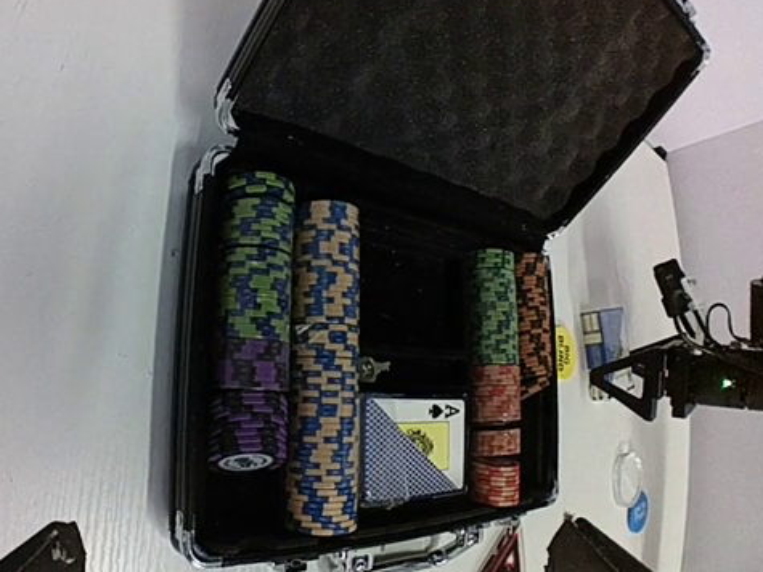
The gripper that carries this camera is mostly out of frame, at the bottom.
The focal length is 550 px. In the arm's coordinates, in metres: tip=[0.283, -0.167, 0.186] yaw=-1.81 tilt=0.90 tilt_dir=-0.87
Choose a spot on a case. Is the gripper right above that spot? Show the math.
Case: pixel (198, 547)
Spot straight below the gripper: (91, 465)
Gap right in the picture ~ 0.041 m
Gap up in the picture ~ -0.035 m
Picture right, in the arm's axes = (cos(yaw), sin(yaw)) = (cos(-1.81), sin(-1.81)) = (-0.237, -0.972)
Picture up, in the arm's axes = (-sin(yaw), cos(yaw)) = (0.972, -0.237)
Move = gap right * picture right + gap up * picture up = 0.041 * (-0.237, -0.972) + (-0.035) * (0.972, -0.237) = (-0.044, -0.032) m
New position = tip + move = (0.283, -0.167) + (-0.044, -0.032) = (0.239, -0.199) m
Length of the move = sqrt((-0.044)**2 + (-0.032)**2) = 0.054 m
Lined up (within 0.02 m)? 0.054 >= 0.02, so no
